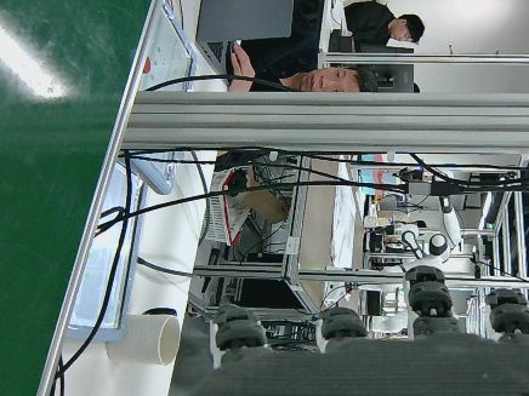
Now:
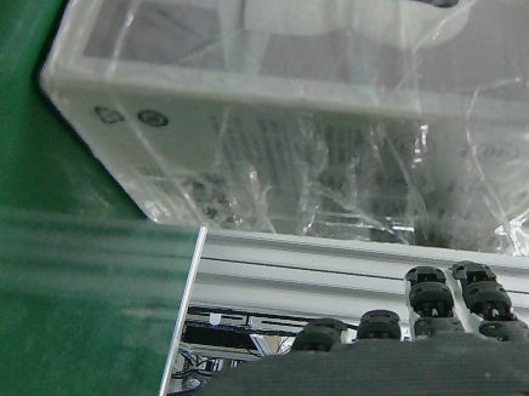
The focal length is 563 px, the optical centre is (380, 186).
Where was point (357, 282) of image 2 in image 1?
[267, 119]
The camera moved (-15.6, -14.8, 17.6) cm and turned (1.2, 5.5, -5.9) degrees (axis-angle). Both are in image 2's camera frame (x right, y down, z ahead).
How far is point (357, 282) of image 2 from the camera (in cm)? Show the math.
Match in image 1: (267, 119)
Lens distortion: small
Corrected for the turn = (267, 119) rotated by (-1.2, -5.5, 5.9) degrees = (217, 115)
Shift in y = 115 − 282 = -167 px
Pixels from centre = 115 − 186 = -71 px
Depth = (focal length × move down − pixels from centre × move ahead) ÷ shift = (563 × (-14.8) − (-71) × 17.6) ÷ (-167) = (-8332.4 − (-1249.6)) ÷ (-167) = -7082.8 ÷ (-167) = 42.4 cm
